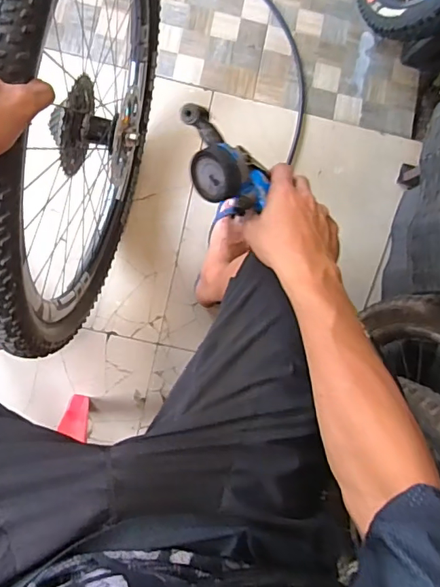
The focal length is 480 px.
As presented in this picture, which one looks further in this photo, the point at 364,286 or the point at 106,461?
the point at 364,286

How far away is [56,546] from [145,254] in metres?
0.677

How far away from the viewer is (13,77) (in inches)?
14.38

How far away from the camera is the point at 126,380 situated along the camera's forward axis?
1041mm

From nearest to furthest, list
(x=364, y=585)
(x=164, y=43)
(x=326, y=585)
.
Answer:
(x=364, y=585) → (x=326, y=585) → (x=164, y=43)

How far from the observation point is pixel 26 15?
1.181 ft

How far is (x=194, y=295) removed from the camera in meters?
1.050

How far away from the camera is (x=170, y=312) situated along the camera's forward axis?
1.053 metres

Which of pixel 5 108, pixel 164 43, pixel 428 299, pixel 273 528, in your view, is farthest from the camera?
pixel 164 43

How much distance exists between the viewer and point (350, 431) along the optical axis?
1.473 feet

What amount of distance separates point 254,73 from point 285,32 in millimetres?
138

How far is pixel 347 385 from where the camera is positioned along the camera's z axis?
0.451m

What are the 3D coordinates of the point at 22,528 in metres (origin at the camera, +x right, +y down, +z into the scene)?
(-0.187, 0.217, 0.463)

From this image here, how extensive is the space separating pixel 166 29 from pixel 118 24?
0.367 ft

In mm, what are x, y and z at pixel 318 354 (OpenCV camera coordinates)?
(92, 55, 474)

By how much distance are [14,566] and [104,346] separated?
60.3cm

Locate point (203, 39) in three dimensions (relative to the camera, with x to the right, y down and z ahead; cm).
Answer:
(-3.9, -61.1, 108.1)

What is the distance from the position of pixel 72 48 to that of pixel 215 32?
1.125ft

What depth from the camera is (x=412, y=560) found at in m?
0.348

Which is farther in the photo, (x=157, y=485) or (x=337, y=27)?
(x=337, y=27)

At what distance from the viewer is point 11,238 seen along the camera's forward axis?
43.2 cm

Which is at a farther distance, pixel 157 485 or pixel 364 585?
pixel 157 485

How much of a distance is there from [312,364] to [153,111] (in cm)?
73.3
